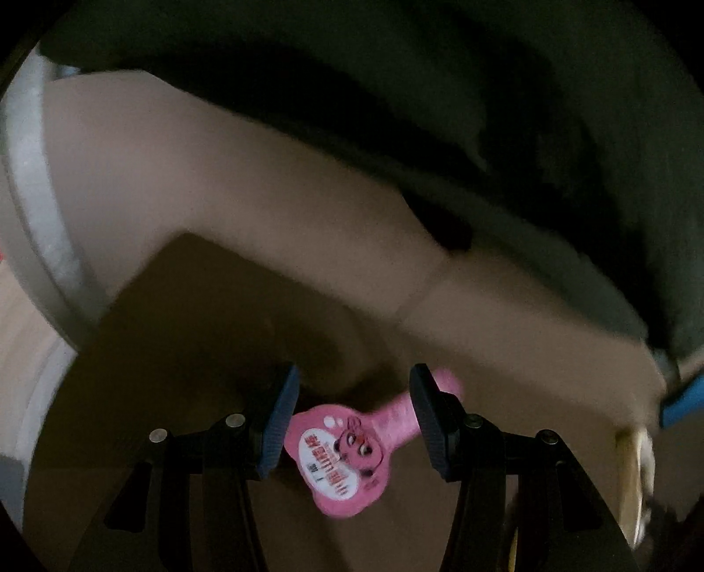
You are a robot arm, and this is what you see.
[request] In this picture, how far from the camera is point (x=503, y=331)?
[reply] 162 mm
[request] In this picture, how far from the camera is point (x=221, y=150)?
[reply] 117 mm
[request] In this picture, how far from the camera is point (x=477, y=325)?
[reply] 164 mm
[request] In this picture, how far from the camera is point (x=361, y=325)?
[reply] 157 mm
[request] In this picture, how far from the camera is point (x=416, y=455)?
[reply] 118 mm
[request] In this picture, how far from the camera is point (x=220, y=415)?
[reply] 97 mm
